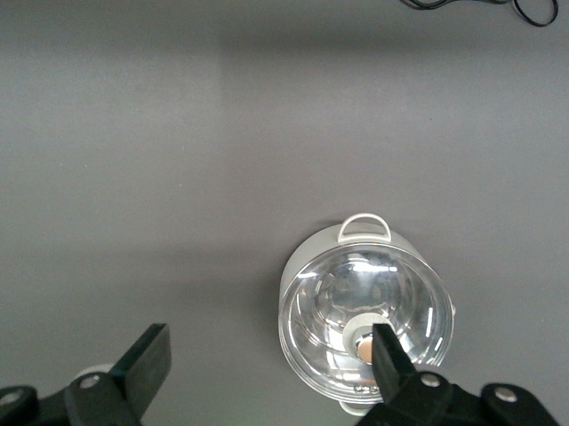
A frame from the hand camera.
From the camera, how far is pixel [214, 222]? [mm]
Approximately 585mm.
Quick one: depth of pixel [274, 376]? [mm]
It's roughly 632mm from the lens.
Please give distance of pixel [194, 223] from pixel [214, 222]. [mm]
Roughly 35mm.
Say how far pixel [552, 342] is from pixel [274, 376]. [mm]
~501mm
